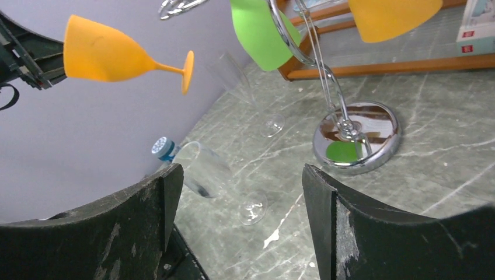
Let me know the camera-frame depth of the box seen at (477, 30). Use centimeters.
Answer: 36.7 centimeters.
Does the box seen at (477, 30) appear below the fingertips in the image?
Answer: No.
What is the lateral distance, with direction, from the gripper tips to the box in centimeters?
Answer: Right 33.4 centimeters.
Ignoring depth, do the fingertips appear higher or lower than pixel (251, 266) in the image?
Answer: Higher.
